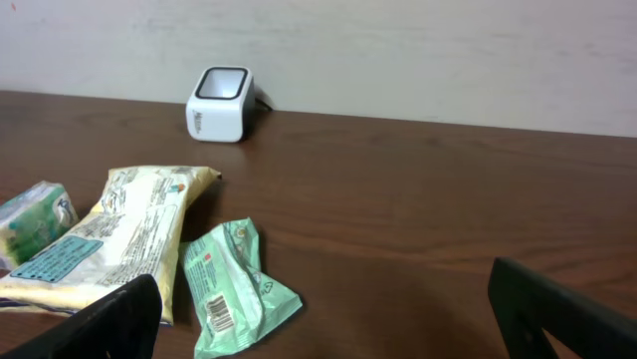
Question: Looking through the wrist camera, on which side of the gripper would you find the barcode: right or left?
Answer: Left.

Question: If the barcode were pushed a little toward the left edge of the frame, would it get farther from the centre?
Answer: Yes.

